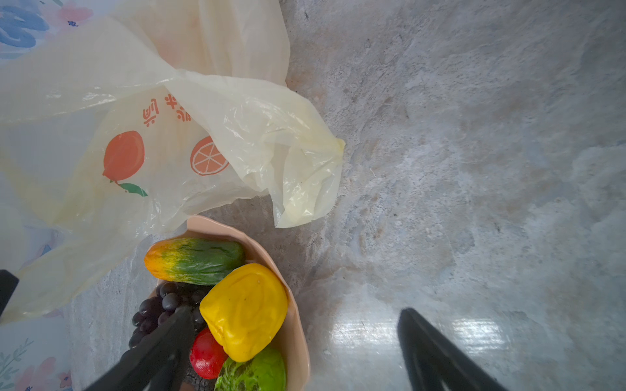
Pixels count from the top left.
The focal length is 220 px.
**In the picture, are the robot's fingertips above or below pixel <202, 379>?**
Above

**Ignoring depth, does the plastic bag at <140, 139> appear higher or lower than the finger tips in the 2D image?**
Higher

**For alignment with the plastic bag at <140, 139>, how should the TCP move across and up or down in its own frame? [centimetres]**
Left: 18.3 centimetres, up: 3.0 centimetres

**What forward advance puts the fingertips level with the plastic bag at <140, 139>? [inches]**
7.3 inches

